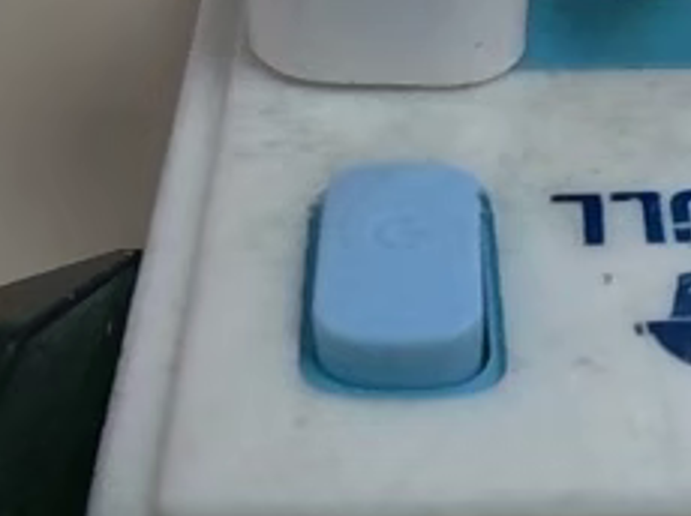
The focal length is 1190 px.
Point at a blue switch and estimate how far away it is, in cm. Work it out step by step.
Pixel: (401, 277)
Edges: (310, 277), (494, 277)
Size in pixels = 494 - 310 = 184 px
Real size ≈ 1.2 cm
Distance from the camera = focal length · real size / size in pixels = 1190 · 1.2 / 184 = 7.8 cm
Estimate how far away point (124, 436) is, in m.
0.072
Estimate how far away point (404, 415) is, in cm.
7.3
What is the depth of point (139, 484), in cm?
7.0
